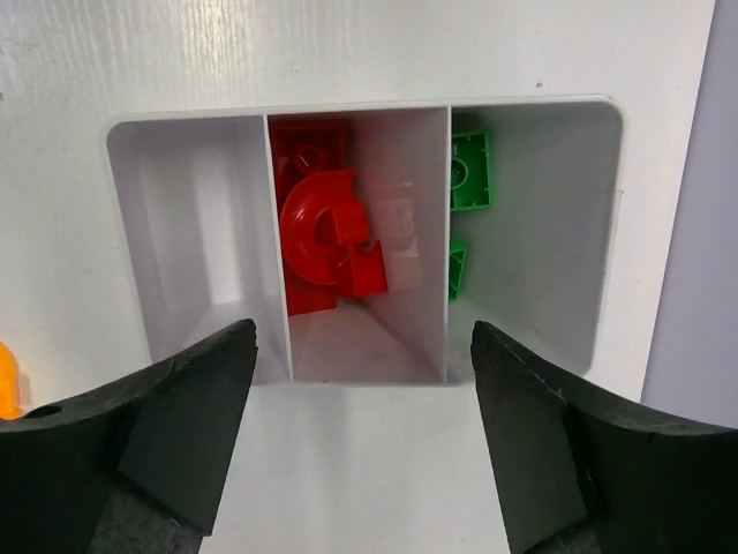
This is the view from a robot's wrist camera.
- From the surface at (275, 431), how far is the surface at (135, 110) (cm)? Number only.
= 18.8
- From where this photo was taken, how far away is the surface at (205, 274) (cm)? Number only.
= 22.8
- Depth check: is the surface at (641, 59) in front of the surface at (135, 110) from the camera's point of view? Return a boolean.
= false
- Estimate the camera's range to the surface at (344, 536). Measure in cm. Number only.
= 31.7
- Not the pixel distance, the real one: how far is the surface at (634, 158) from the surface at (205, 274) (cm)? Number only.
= 29.4
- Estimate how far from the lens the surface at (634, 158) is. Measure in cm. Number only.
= 31.7
